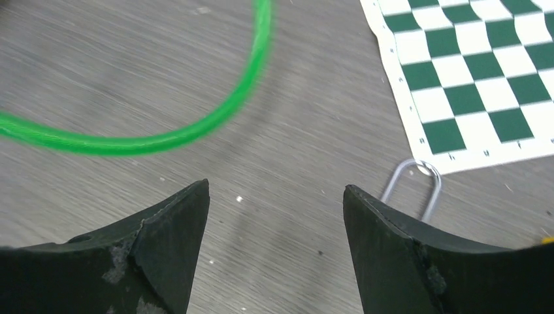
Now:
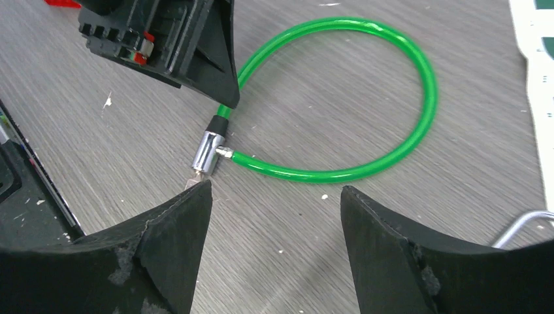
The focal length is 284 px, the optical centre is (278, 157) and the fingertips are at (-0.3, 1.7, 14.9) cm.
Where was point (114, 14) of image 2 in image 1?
out of view
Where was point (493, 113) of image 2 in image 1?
[361, 87]
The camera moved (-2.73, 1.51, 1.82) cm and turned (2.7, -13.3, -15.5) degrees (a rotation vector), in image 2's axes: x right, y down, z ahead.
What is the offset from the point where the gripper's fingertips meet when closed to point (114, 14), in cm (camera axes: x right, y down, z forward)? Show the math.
Same point in image 1: out of view, so can't triangulate
Depth ≈ 17.6 cm
Right of the camera ≈ -10.4 cm
Down from the camera ≈ -9.0 cm
From the fingertips = (right, down, depth) - fingertips = (-10.4, -9.0, 17.6) - (-0.3, 1.7, 14.9) = (-10.1, -10.7, 2.7) cm
Would closing now pinch that exact spot? no
